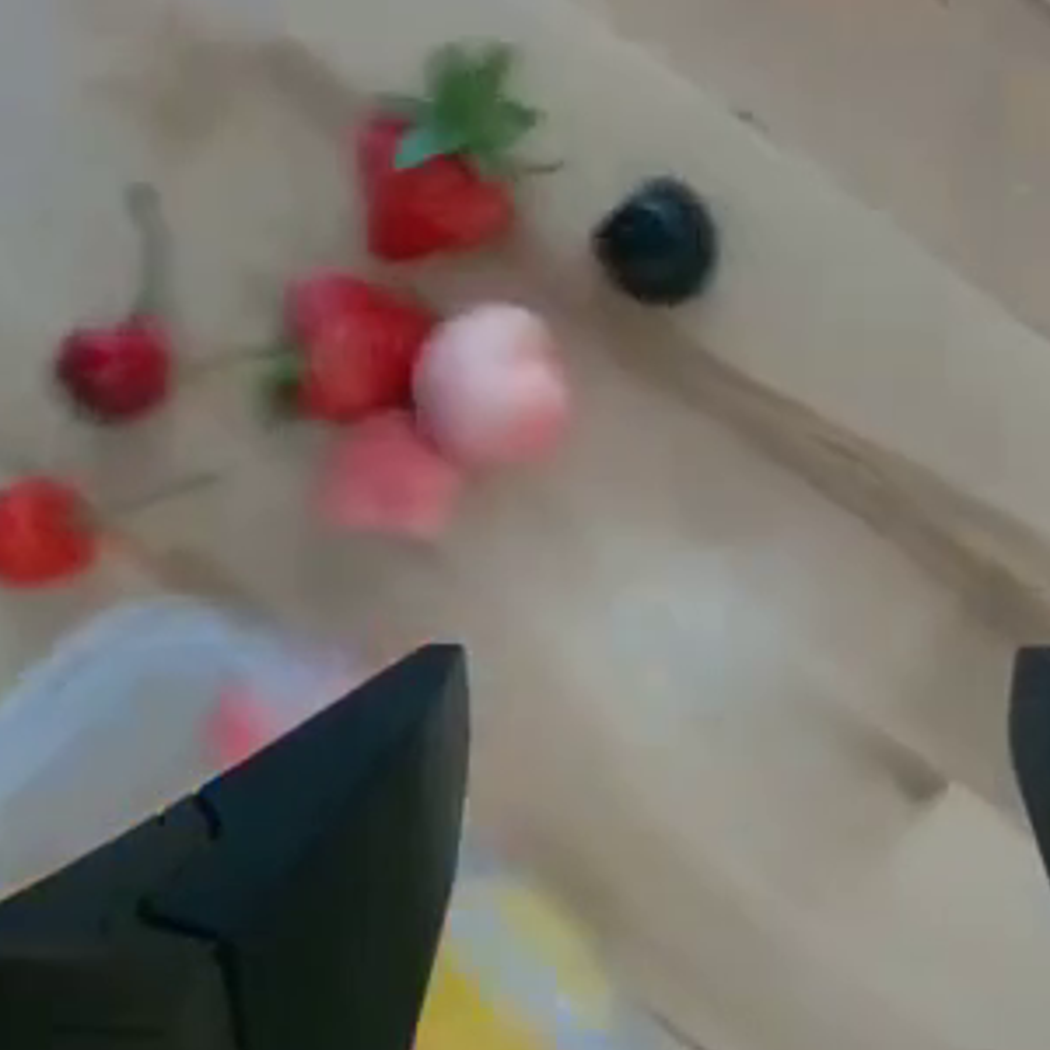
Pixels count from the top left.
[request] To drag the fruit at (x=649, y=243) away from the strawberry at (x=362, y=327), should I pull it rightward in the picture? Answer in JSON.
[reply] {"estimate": "yes"}
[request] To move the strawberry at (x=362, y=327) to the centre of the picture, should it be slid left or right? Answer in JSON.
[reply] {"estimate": "right"}
